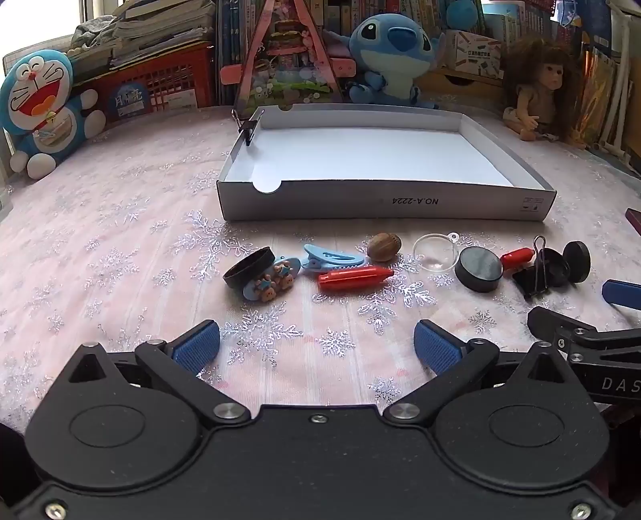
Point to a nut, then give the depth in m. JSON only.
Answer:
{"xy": [383, 247], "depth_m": 0.186}

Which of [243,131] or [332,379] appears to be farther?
[243,131]

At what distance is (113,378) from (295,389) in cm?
8.5

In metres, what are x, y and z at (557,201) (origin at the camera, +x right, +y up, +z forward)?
(0.282, 0.059, 0.266)

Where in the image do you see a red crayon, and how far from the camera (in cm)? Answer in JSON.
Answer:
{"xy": [355, 277], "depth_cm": 17.1}

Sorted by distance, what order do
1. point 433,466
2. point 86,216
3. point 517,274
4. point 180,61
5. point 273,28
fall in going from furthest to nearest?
point 180,61 > point 273,28 > point 86,216 > point 517,274 > point 433,466

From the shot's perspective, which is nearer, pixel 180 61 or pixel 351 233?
pixel 351 233

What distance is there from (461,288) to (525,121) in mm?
471

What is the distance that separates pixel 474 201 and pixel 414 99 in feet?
1.014

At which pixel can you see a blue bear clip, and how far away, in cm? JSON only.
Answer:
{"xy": [275, 280], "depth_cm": 17.0}

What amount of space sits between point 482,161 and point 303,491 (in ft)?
1.252

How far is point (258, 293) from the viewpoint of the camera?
0.166 m

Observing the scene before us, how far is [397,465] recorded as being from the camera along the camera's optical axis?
4.3 centimetres

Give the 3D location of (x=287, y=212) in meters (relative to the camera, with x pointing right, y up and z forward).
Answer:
(-0.023, 0.029, 0.220)

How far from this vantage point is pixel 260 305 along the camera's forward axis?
16.6 centimetres

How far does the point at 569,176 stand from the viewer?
0.325 metres

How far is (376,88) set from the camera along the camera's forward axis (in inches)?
16.83

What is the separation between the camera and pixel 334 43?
1.451 feet

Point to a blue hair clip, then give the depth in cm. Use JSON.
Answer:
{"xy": [331, 258], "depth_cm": 18.3}

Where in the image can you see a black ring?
(248, 267)

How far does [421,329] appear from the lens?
0.430 ft

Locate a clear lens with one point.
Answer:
[436, 253]

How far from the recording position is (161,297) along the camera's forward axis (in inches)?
6.57
